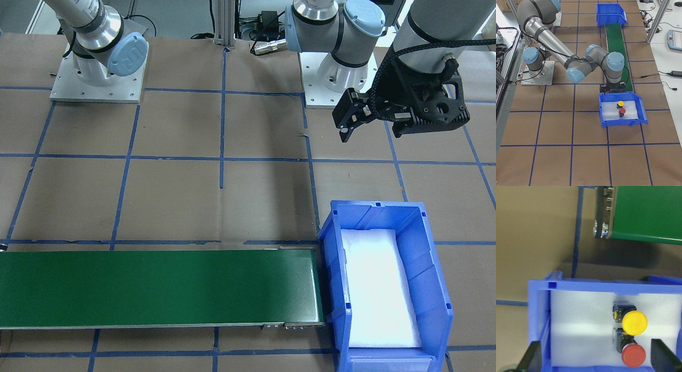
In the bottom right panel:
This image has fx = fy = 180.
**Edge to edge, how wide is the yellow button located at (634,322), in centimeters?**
3.9 cm

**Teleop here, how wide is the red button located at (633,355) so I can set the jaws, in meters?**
0.037 m

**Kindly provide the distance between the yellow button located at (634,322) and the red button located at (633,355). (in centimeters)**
5.2 cm

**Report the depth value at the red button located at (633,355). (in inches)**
10.8 in

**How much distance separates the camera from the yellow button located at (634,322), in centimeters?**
26.8 cm

